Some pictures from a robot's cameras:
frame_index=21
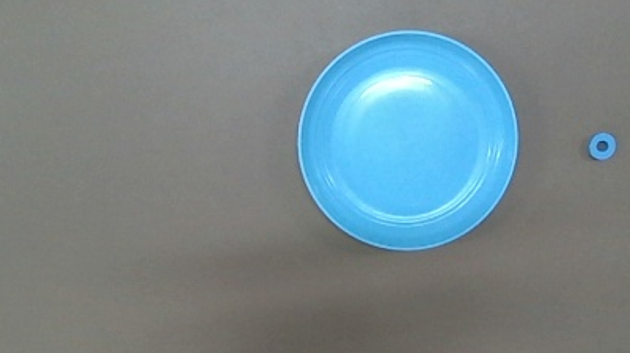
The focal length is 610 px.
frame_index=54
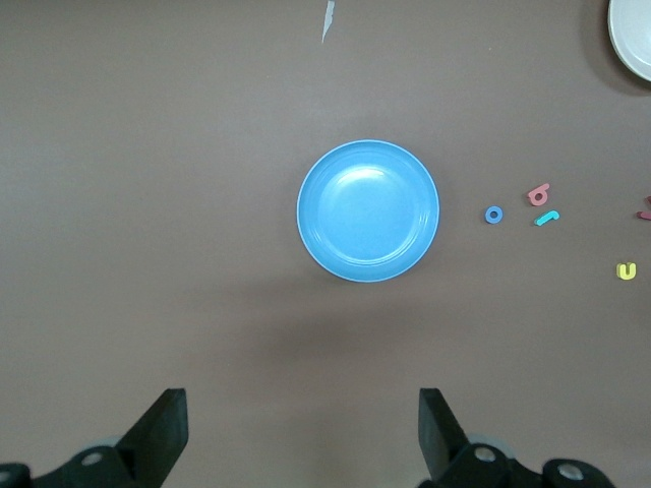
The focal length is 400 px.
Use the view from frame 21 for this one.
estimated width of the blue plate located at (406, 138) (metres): 0.199
